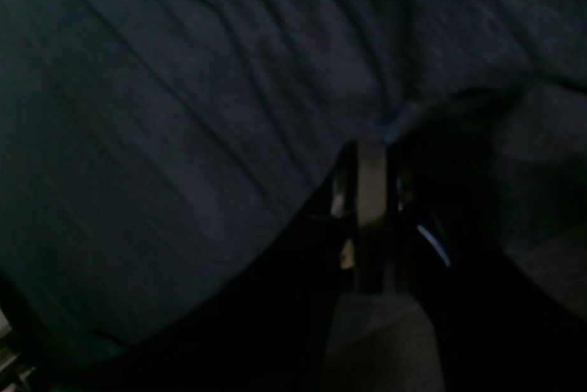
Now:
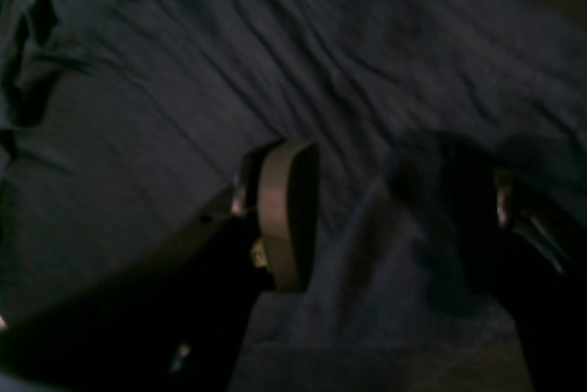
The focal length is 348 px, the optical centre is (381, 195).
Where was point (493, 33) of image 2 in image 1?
out of view
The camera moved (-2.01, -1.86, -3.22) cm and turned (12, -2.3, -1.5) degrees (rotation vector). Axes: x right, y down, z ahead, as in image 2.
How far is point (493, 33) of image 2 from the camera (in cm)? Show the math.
Same point in image 1: out of view, so can't triangulate
Depth by eye ≈ 13.9 cm
